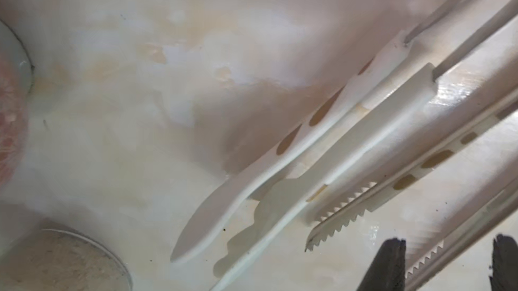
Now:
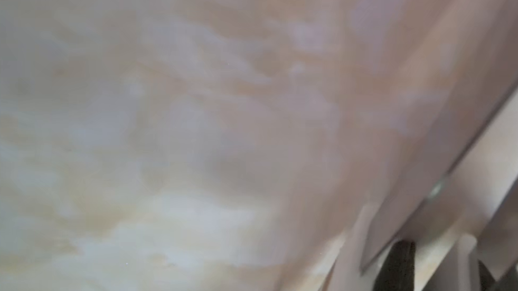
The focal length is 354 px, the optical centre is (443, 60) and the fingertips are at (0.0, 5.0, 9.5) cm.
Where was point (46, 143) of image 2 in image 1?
out of view
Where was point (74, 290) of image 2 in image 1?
[137, 104]
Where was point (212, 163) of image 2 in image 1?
out of view
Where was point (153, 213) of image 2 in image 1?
[240, 25]
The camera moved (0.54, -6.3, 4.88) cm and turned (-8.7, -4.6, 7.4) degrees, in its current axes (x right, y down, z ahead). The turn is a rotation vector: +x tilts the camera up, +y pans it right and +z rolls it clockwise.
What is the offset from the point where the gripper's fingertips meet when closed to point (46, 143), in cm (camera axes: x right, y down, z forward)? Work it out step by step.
Same point in image 1: out of view, so can't triangulate
Depth ≈ 8.0 cm
Right of the camera = (x - centre x) * depth / focal length = (46 - 443) * 8.0 / 354 = -9.0 cm
Down from the camera = (y - centre y) * depth / focal length = (143 - 60) * 8.0 / 354 = 1.9 cm
Offset = (right, down, depth) - fingertips = (-9.0, 1.9, 8.0) - (0.0, 5.0, 9.5) = (-9.0, -3.1, -1.5) cm
Is that point where the fingertips would close? no
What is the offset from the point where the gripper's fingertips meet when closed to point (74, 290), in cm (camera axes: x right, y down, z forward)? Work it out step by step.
Same point in image 1: (137, 104)
Lens distortion: small
Corrected for the turn = (137, 104) rotated by (8.7, 4.6, -7.4) degrees = (191, 83)
Disparity in y = 83 - 290 = -207 px
Pixels from centre = 83 - 60 = 23 px
Depth = (focal length * move down - pixels from centre * move ahead) / disparity = (354 * (-6.3) - 23 * 4.88) / (-207) = (-2230.2 - 112.24) / (-207) = -2342.44 / (-207) = 11.3 cm
Right of the camera ≈ -11.9 cm
Down from the camera ≈ 6.9 cm
Offset = (right, down, depth) - fingertips = (-11.9, 6.9, 11.3) - (0.0, 5.0, 9.5) = (-11.9, 1.9, 1.8) cm
Is that point where the fingertips would close? no
